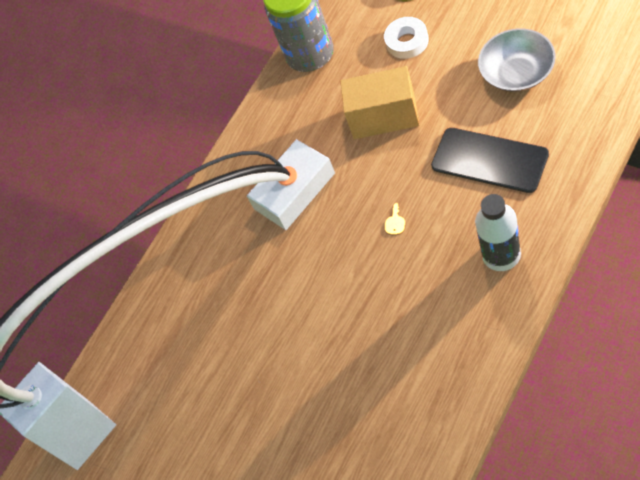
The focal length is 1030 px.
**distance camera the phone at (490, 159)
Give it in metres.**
1.44

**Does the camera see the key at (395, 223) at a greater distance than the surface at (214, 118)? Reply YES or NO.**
NO

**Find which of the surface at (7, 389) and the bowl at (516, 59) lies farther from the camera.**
bowl at (516, 59)

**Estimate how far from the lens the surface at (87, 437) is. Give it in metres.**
1.35

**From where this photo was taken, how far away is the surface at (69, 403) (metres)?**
1.28

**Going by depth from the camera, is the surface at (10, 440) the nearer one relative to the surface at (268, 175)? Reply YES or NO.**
NO

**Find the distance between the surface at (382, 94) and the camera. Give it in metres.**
1.46

